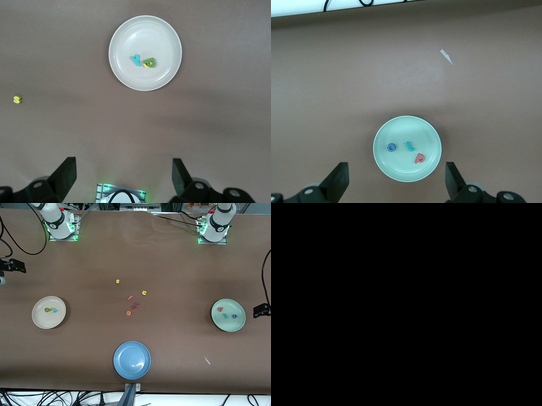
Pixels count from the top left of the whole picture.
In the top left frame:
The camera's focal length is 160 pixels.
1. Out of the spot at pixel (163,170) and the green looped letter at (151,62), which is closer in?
the green looped letter at (151,62)
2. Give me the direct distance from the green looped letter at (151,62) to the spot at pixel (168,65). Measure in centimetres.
5 cm
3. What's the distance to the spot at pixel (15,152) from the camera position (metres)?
0.61 m
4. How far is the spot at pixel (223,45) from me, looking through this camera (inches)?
18 in
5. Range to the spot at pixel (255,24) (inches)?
17 in
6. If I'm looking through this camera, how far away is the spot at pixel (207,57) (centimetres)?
46 cm
